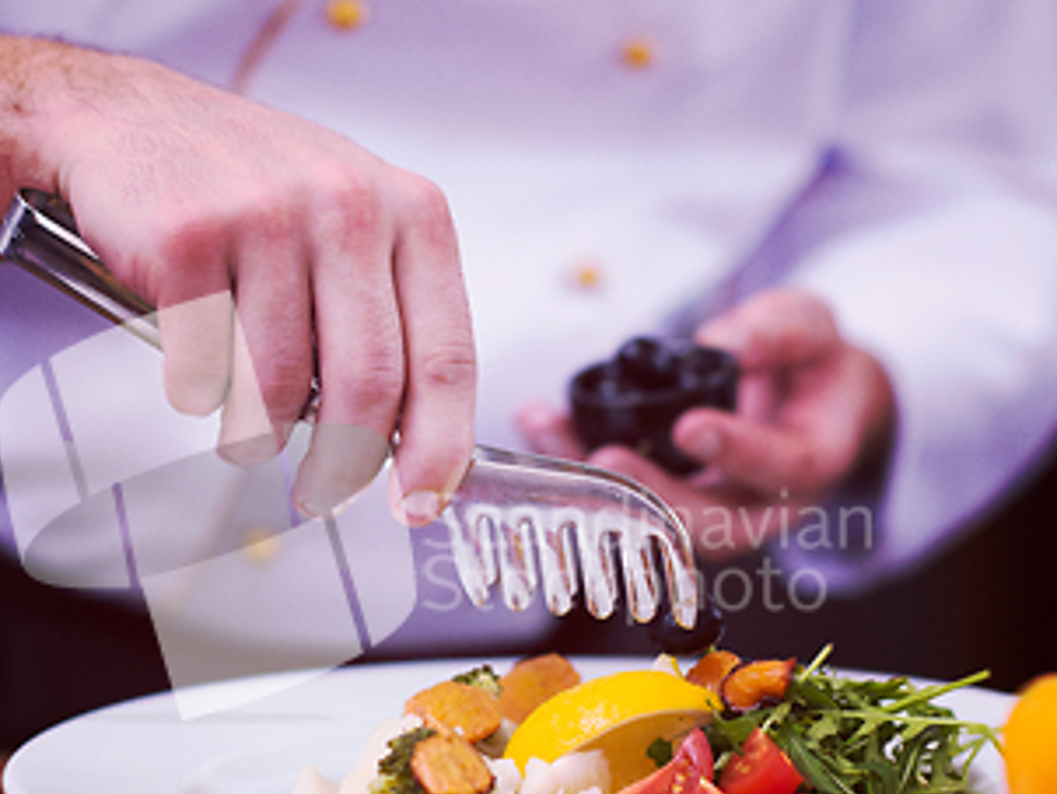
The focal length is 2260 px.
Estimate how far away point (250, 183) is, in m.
0.630
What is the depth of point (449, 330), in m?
0.648
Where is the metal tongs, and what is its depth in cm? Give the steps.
Location: (491, 498)
Edge pixels: (1, 232), (694, 610)
Size in pixels = sqrt((694 - 1)^2 + (610 - 232)^2) = 789 px
Physical size ≈ 23.6 cm
Depth = focal length * physical size / size in pixels = 2260 * 23.6 / 789 = 67.6 cm
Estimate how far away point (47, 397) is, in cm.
69.0
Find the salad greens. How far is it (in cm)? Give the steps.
Location: (869, 739)
Edge pixels: (712, 722), (974, 760)
Size in pixels = sqrt((974 - 712)^2 + (760 - 722)^2) = 265 px
Physical size ≈ 7.9 cm
Depth = focal length * physical size / size in pixels = 2260 * 7.9 / 265 = 67.4 cm
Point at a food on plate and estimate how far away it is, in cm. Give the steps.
Location: (656, 764)
Edge pixels: (299, 785), (992, 736)
Size in pixels = sqrt((992 - 299)^2 + (785 - 736)^2) = 695 px
Physical size ≈ 20.0 cm
Depth = focal length * physical size / size in pixels = 2260 * 20.0 / 695 = 65.0 cm
